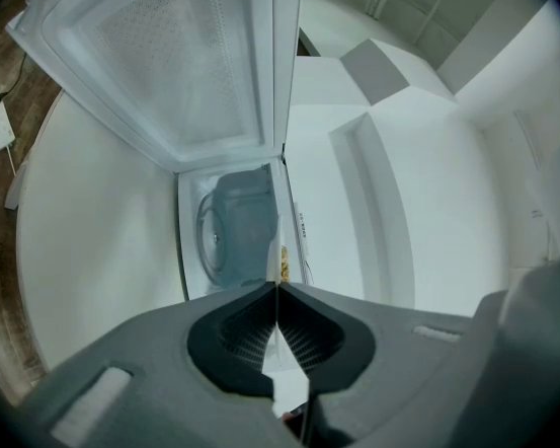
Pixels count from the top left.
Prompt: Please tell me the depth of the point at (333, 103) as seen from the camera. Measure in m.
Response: 0.502 m

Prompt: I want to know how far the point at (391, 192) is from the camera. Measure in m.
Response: 0.555 m

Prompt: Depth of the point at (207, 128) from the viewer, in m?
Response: 0.196 m

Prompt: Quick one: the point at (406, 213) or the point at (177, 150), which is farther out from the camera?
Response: the point at (406, 213)

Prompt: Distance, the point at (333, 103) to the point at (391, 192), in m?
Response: 0.445 m

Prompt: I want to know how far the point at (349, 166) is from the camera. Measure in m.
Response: 0.683 m

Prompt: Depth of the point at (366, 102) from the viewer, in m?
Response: 0.513 m

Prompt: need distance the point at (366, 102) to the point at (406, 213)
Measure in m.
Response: 0.519 m

